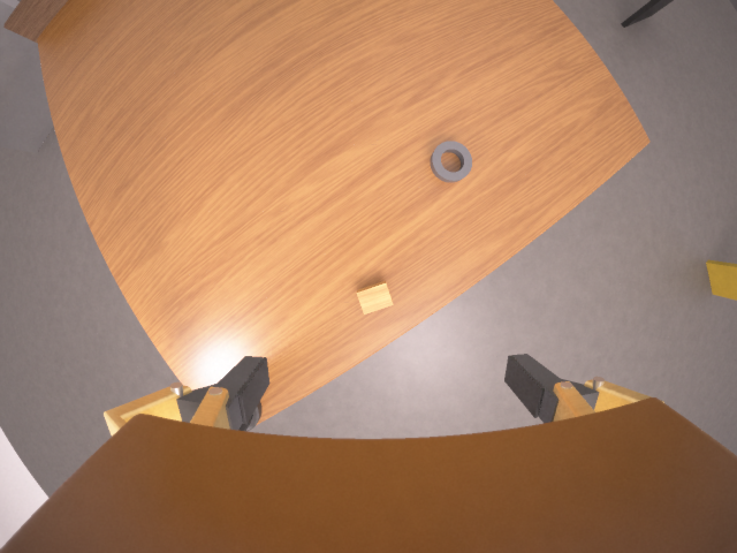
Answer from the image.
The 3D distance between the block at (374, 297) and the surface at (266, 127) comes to 28.6 centimetres.
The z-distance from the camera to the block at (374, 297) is 42.2 centimetres.
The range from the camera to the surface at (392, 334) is 45.1 centimetres.
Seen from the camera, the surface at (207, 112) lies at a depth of 41.2 centimetres.
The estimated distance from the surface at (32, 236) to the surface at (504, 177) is 251.7 centimetres.
